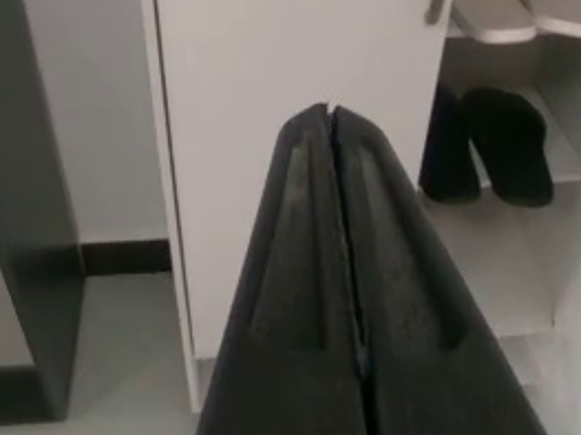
Estimate depth: the point at <564, 402>.
A) 535.1 cm
B) 177.9 cm
C) 308.6 cm
D) 102.6 cm
=> D
What's the 3D distance the point at <560, 418> to the point at <20, 208>?
A) 49.0 cm
B) 117.4 cm
C) 75.9 cm
D) 181.7 cm
=> C
camera-to-point at <80, 330> minus camera-to-point at <526, 202>?
A) 17.4 cm
B) 27.1 cm
=> B
